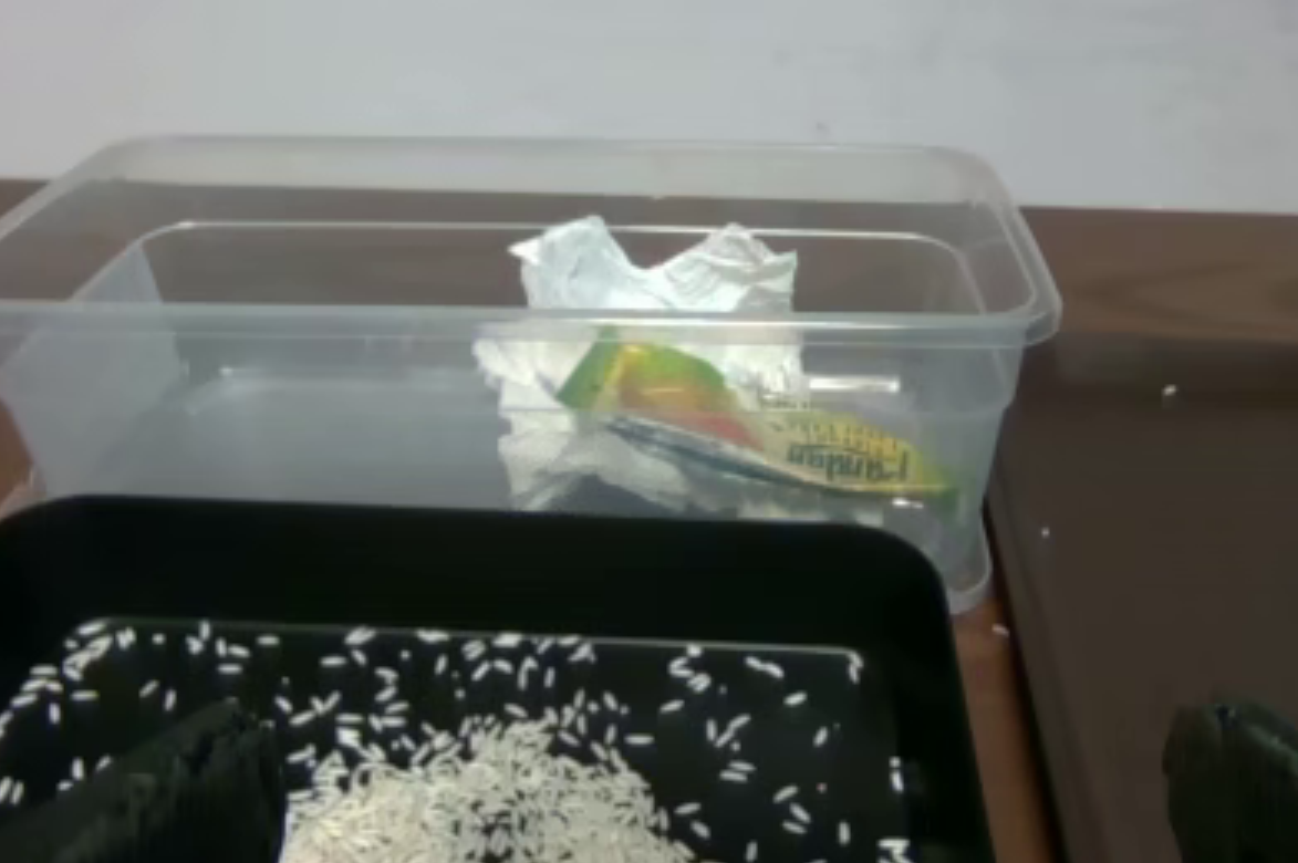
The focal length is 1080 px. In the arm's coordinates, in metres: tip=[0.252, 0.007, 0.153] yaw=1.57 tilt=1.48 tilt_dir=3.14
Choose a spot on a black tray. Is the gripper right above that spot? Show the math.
Black tray: at (795, 592)
Going straight down, the gripper lands: below the image
Offset right in the image ≈ 0.028 m
Offset up in the image ≈ 0.175 m
Image right, in the arm's axes = (cos(yaw), sin(yaw)) = (cos(1.57), sin(1.57)) = (0.001, 1.000)
Image up, in the arm's axes = (-sin(yaw), cos(yaw)) = (-1.000, 0.001)
Move = offset right × image right + offset up × image up = 0.028 × (0.001, 1.000) + 0.175 × (-1.000, 0.001) = (-0.175, 0.028) m
Goal = tip + move = (0.252, 0.007) + (-0.175, 0.028) = (0.077, 0.035) m
Length of the move = √((-0.175)² + 0.028²) = 0.177 m
Lined up (within 0.02 m)? 0.177 ≥ 0.02, so no
